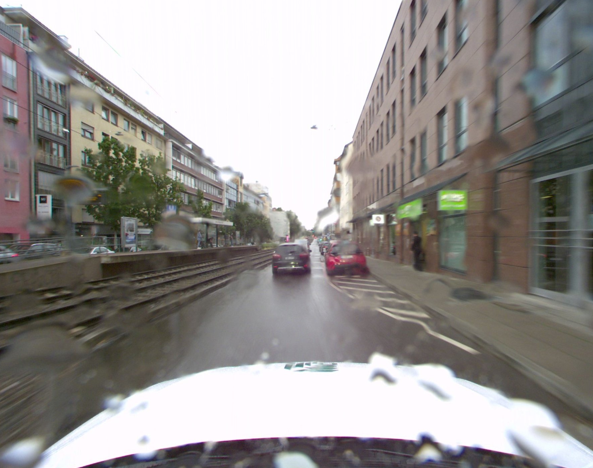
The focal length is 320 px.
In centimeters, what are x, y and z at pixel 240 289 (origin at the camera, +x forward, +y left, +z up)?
(1084, 184, -184)

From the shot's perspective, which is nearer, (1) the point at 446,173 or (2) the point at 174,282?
(1) the point at 446,173

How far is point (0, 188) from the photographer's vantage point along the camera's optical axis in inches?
923

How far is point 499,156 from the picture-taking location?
26.5 feet

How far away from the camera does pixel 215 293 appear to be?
32.9ft

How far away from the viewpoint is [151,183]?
39.1 meters

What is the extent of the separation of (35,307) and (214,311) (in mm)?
5256

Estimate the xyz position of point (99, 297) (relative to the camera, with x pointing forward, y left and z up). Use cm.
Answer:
(1032, 615, -196)

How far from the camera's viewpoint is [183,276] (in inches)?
634

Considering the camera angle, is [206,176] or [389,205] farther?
[206,176]

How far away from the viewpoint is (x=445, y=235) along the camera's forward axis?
11.9 m

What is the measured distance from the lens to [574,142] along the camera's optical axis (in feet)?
14.8

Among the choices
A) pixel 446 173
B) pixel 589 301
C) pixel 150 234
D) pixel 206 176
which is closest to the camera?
pixel 589 301

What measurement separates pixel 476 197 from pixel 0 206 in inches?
1164

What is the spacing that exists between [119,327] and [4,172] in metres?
25.9

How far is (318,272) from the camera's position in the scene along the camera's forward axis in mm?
16382

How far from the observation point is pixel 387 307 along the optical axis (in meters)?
7.35

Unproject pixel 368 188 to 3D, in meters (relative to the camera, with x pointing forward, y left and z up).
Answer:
(29.34, -6.56, 4.09)

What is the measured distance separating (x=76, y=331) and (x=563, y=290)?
9305 millimetres

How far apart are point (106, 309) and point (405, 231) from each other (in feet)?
44.4

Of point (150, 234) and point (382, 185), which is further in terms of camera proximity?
point (150, 234)

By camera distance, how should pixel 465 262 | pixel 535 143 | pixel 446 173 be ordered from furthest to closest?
1. pixel 446 173
2. pixel 465 262
3. pixel 535 143

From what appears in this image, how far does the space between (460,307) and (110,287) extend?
460 inches
